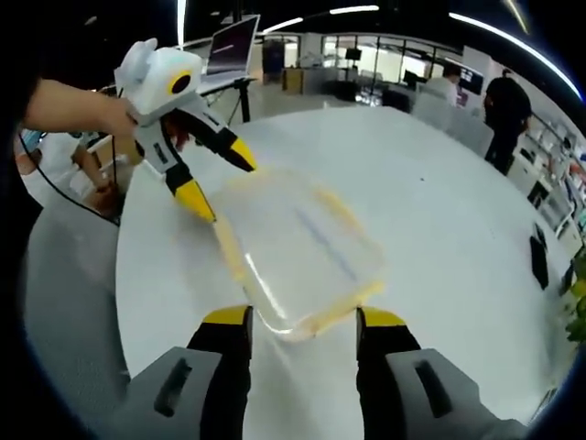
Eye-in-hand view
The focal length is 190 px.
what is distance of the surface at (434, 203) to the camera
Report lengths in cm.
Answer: It's about 30.0 centimetres away.
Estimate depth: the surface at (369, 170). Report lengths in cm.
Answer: The depth is 35.7 centimetres.
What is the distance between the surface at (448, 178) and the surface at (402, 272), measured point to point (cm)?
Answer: Just about 33.2 centimetres.
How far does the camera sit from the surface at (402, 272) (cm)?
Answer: About 21.1 centimetres.
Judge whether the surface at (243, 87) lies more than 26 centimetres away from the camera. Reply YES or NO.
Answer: YES
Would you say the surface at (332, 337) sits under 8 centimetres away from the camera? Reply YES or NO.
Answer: NO
